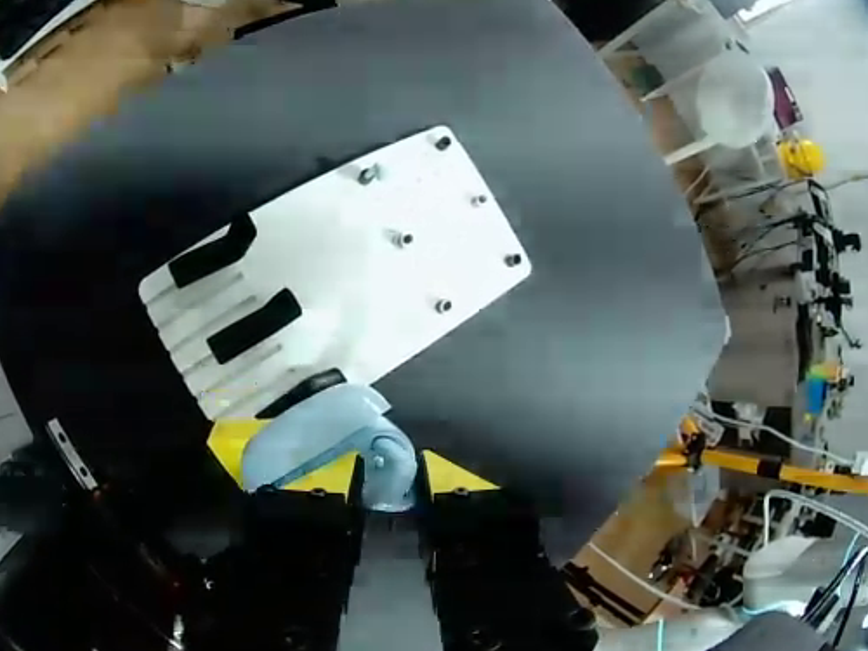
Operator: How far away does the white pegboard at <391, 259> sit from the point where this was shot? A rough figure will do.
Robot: It's 28 centimeters away.
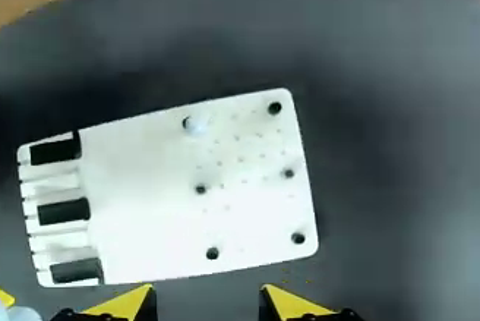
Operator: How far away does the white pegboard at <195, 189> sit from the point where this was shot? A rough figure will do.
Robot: It's 28 centimeters away.
